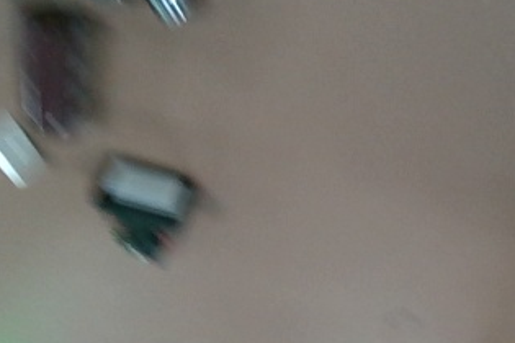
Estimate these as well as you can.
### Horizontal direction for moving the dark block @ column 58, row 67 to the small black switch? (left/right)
right

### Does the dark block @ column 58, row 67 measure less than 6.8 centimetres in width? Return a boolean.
True

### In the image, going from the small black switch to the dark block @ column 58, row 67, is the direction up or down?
up

